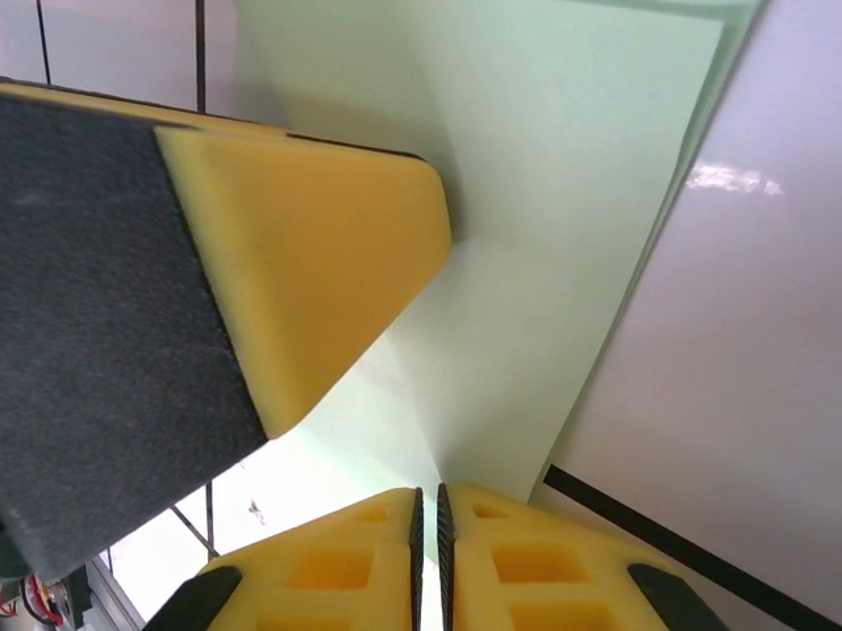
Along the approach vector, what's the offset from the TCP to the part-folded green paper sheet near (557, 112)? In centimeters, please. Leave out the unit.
0.7
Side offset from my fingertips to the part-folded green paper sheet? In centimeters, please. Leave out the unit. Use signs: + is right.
1.6
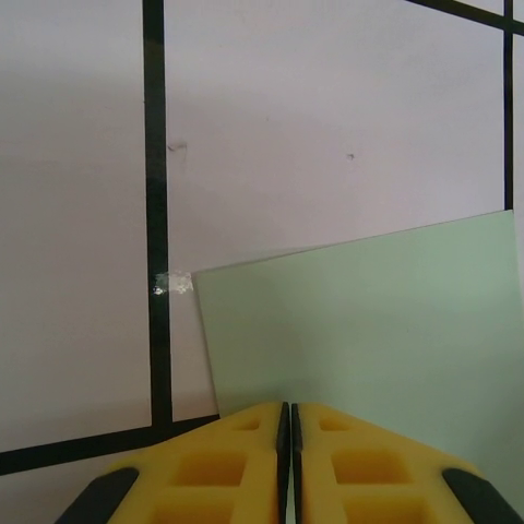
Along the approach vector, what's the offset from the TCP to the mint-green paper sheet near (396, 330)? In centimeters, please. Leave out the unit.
2.1
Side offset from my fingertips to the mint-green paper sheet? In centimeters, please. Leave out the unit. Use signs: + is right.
2.7
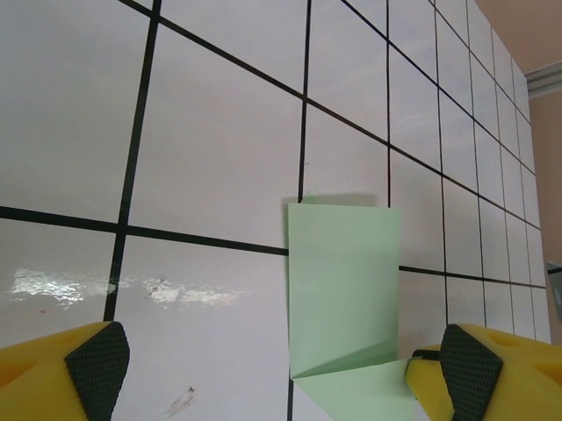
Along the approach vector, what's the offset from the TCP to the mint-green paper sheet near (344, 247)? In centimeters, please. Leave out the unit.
13.0
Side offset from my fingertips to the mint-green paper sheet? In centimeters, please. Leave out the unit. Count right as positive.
4.2
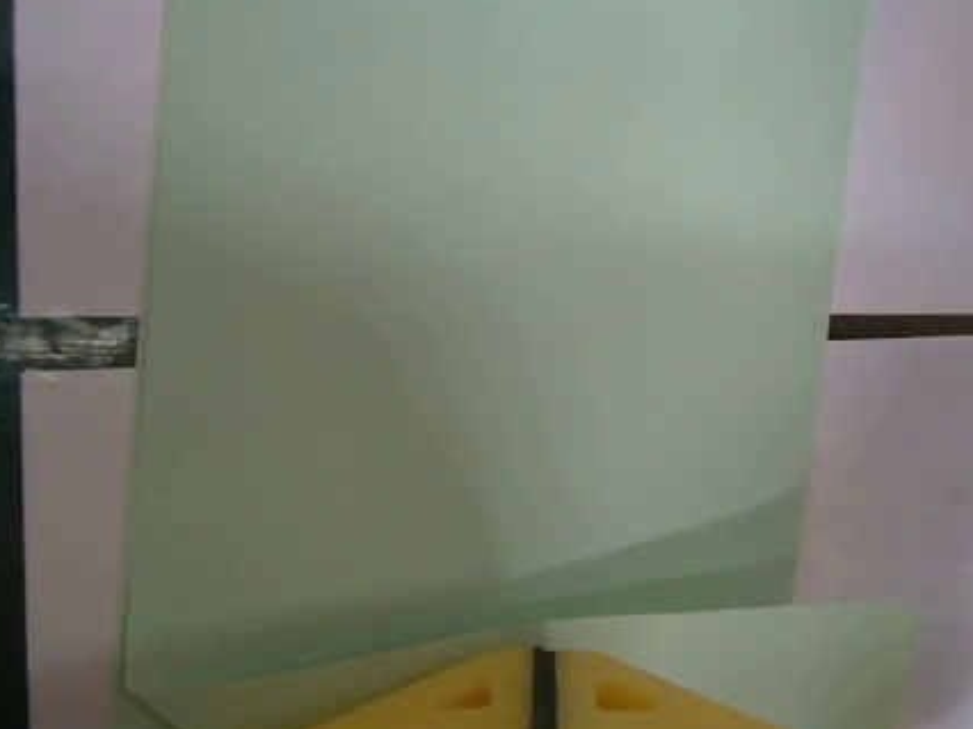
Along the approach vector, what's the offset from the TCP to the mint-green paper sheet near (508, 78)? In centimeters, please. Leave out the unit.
2.7
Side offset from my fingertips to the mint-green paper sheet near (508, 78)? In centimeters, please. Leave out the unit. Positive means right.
-0.4
